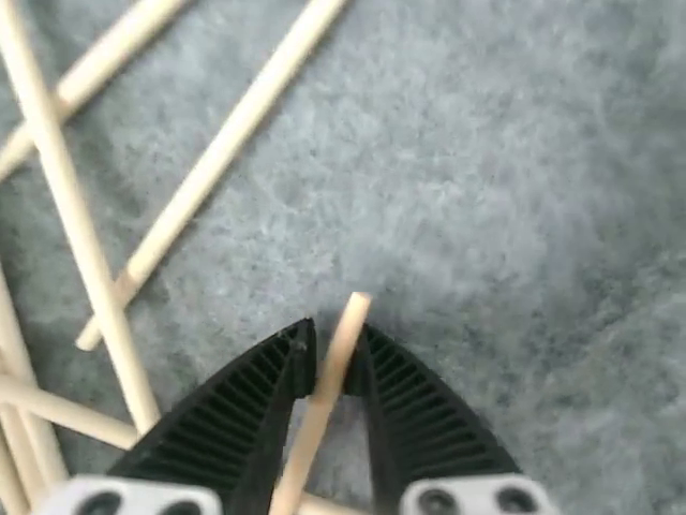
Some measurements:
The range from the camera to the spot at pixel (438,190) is 5.0 in.
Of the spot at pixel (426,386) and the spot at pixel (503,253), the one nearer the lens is the spot at pixel (426,386).
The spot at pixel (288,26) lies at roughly 4.8 in from the camera.
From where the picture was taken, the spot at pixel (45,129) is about 4.5 in away.
